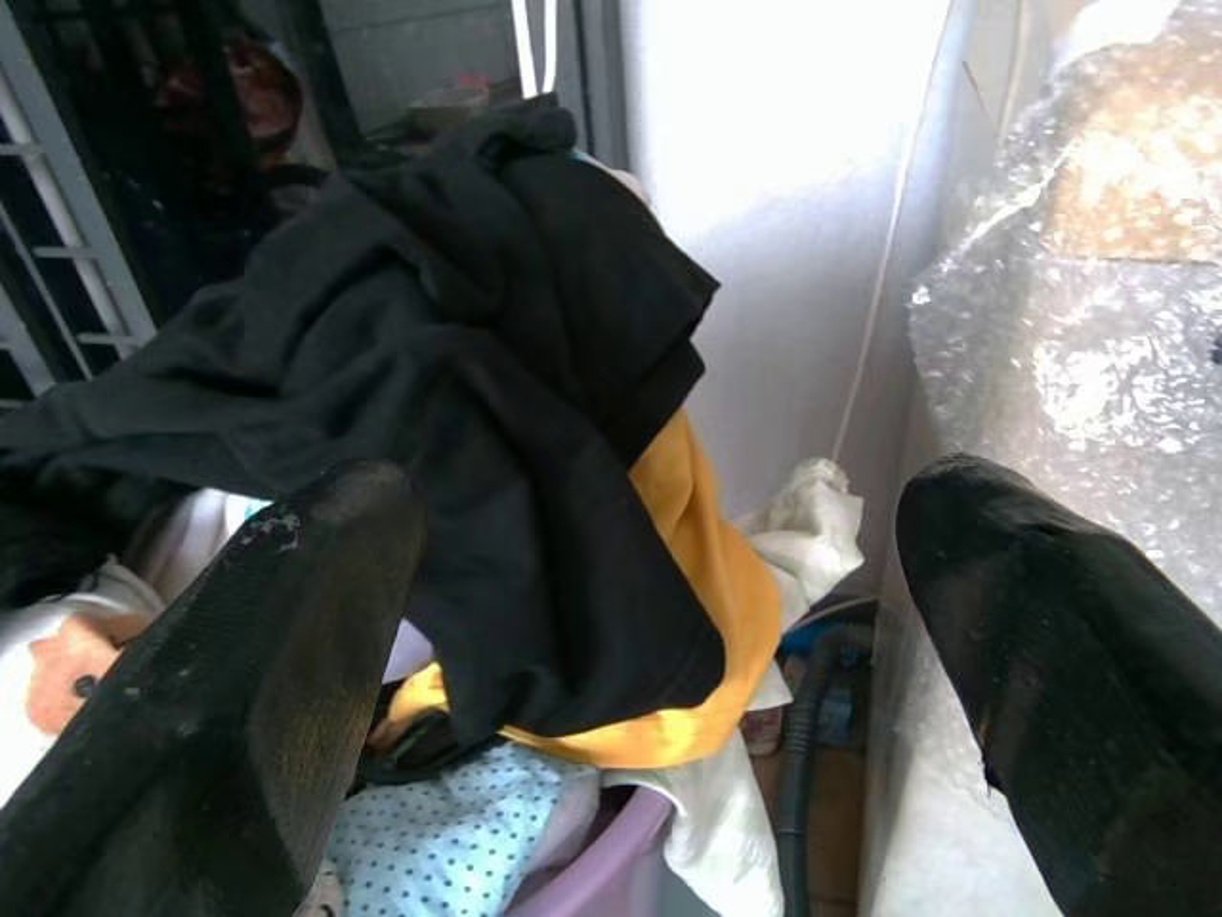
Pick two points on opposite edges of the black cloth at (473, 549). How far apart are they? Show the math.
Actual span ≈ 22.4 cm
Edges: (256, 253), (600, 723)
Span in pixels = √((600 − 256)² + (723 − 253)²) = 582 px
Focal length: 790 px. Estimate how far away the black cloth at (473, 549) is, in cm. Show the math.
Distance from the camera = focal length × actual span / span in pixels = 790 × 22.4 / 582 = 30.4 cm
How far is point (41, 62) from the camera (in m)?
0.927
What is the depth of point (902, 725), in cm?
47.7
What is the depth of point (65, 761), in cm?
5.6
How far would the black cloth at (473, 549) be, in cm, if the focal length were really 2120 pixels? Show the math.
Distance from the camera = focal length × actual span / span in pixels = 2120 × 22.4 / 582 = 81.6 cm
